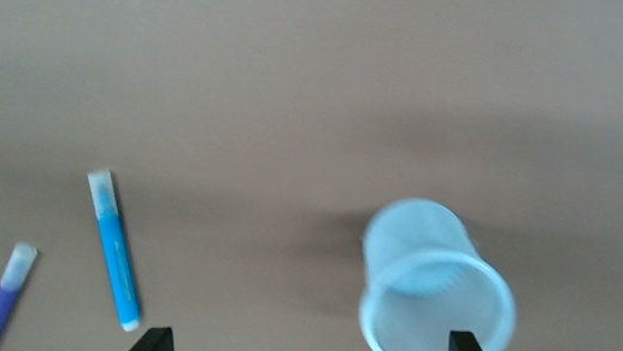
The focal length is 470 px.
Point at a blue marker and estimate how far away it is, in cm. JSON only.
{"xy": [101, 188], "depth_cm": 35.5}
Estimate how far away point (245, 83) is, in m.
0.338
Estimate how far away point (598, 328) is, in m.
0.394
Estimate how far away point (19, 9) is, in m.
0.324
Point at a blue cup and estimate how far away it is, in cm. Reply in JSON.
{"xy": [432, 287], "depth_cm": 37.3}
